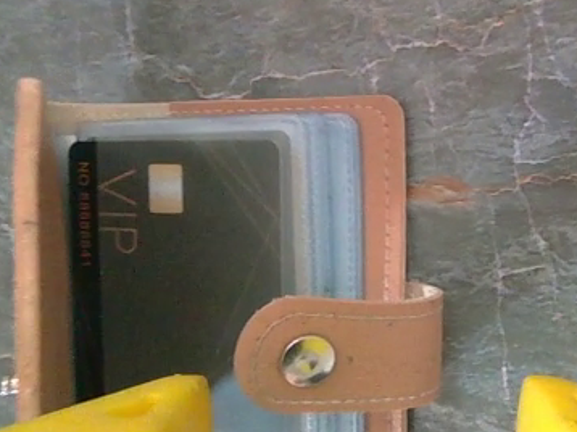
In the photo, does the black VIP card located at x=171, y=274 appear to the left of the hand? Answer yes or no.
yes

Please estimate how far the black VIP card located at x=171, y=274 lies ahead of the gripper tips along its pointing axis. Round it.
2 inches

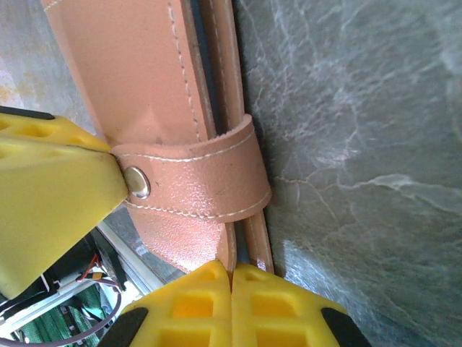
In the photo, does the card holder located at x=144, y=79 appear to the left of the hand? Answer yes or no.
yes

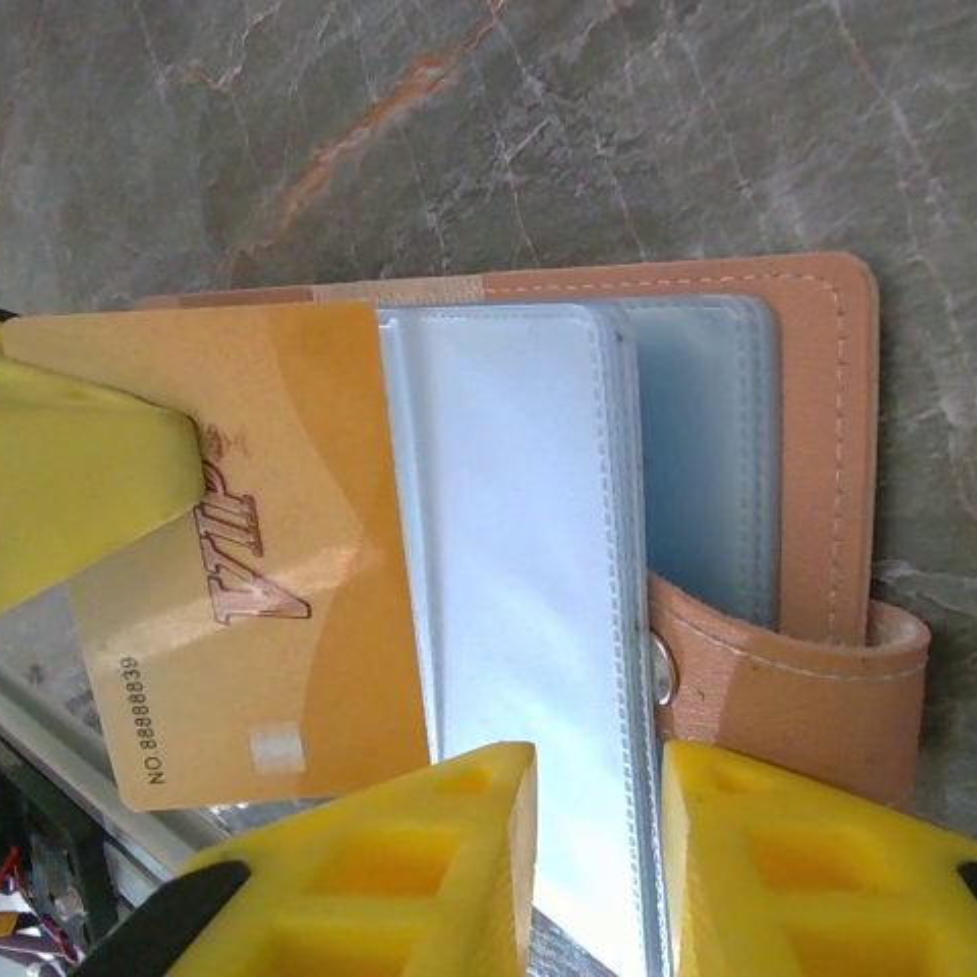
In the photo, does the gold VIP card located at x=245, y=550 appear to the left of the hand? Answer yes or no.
yes

